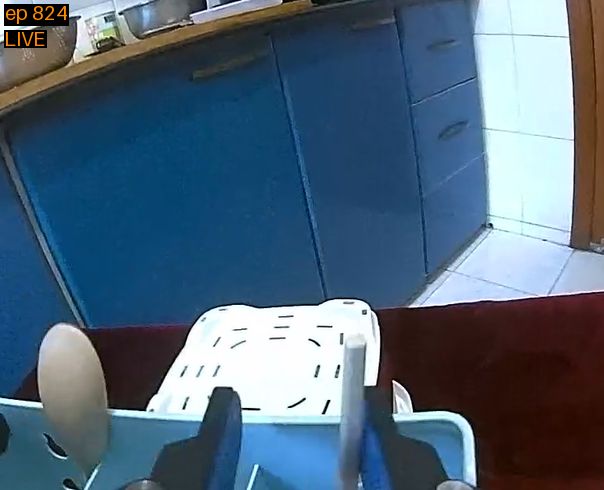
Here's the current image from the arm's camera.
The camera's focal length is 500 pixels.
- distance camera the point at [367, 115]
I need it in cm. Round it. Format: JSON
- {"estimate_cm": 102}
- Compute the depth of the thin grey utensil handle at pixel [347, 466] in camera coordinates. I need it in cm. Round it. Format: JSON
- {"estimate_cm": 11}
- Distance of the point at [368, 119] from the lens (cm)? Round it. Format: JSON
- {"estimate_cm": 103}
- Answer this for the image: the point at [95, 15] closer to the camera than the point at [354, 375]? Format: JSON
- {"estimate": false}
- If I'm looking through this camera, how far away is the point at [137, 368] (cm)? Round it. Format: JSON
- {"estimate_cm": 40}
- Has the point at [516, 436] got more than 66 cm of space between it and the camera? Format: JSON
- {"estimate": false}
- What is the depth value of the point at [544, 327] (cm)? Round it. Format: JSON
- {"estimate_cm": 34}
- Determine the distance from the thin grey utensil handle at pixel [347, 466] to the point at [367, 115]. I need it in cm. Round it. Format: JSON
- {"estimate_cm": 98}
